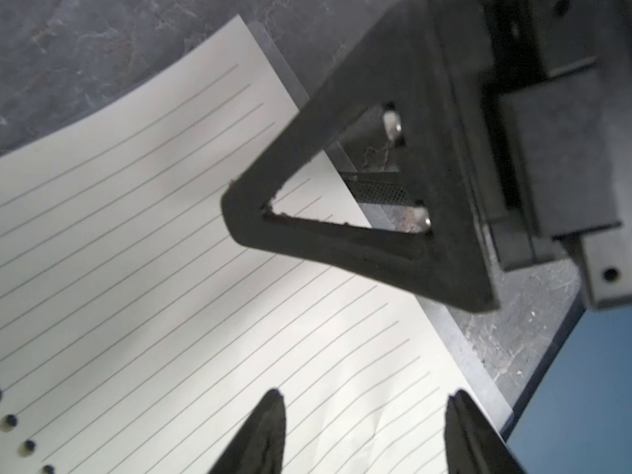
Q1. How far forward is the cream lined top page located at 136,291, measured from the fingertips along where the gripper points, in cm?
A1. 4

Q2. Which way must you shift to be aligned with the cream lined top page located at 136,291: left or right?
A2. left

